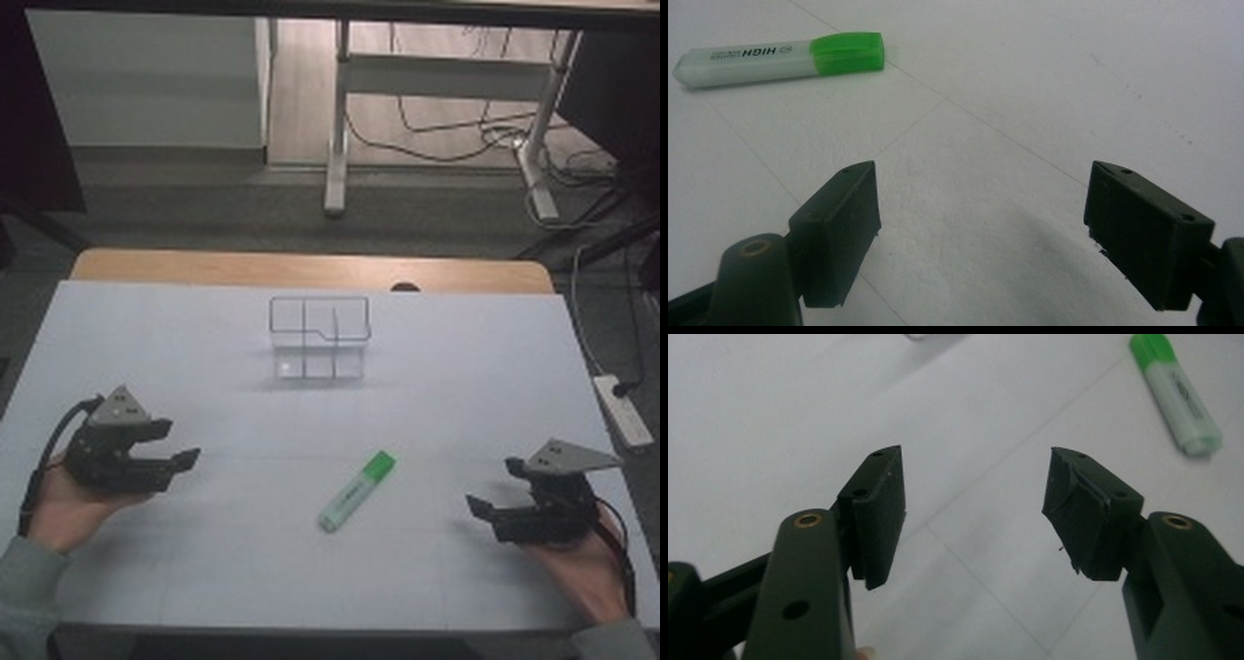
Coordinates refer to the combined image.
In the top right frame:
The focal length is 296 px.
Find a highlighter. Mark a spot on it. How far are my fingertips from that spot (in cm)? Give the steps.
Where the fingertips would meet: pixel (979, 180), depth ~ 11.2 cm
Highlighter: pixel (779, 57), depth ~ 17.3 cm
Forward = object depth - fingertip depth = 17.3 - 11.2 = 6.1 cm
Right of the fingertips ~ -11.2 cm
Down from the fingertips ~ -6.8 cm
Distance = sqrt(forward**2 + right**2 + down**2) = sqrt(6.1**2 + (-11.2)**2 + (-6.8)**2) = 14.5 cm
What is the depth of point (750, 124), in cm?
16.3
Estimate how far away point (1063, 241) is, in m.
0.125
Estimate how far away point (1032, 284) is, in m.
0.116
